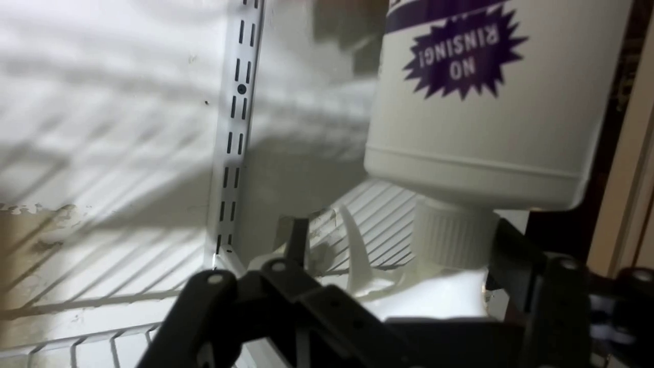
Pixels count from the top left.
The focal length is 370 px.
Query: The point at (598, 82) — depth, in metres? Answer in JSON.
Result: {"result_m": 0.109}
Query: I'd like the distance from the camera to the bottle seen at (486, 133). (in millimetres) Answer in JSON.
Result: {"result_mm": 110}
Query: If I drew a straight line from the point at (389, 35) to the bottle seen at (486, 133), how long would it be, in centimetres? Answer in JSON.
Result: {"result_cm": 5.2}
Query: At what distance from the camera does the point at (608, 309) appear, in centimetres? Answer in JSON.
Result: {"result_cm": 11.3}
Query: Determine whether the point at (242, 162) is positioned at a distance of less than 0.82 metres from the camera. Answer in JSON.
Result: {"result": true}
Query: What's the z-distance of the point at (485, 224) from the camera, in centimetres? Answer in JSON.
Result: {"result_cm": 13.8}
